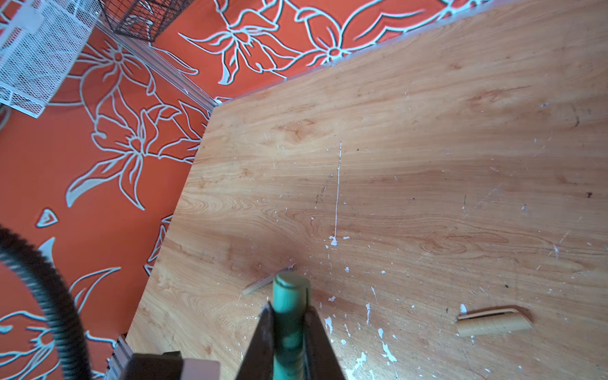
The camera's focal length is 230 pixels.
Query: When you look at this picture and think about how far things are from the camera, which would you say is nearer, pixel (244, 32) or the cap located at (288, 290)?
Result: the cap located at (288, 290)
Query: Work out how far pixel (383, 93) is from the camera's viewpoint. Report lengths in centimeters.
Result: 41.6 centimeters
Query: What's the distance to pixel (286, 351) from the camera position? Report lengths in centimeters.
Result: 8.7 centimeters
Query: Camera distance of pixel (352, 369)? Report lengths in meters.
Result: 0.292 meters
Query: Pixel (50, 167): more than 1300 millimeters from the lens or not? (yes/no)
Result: no
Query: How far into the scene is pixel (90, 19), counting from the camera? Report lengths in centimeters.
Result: 47.3 centimeters
